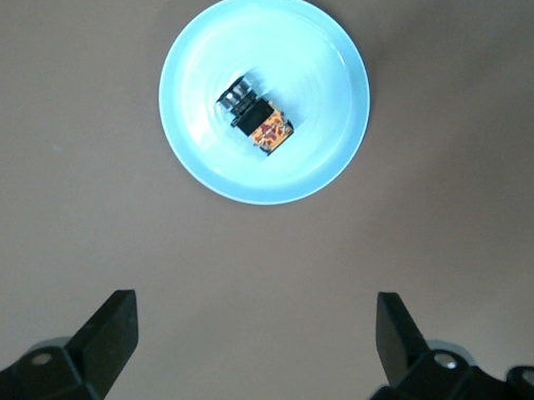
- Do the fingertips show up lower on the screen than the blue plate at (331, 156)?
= yes
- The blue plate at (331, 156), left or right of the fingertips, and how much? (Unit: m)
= right: 0.056
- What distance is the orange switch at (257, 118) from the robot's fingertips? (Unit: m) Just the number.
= 0.206
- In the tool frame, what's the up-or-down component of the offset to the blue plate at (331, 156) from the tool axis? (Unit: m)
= up: 0.047
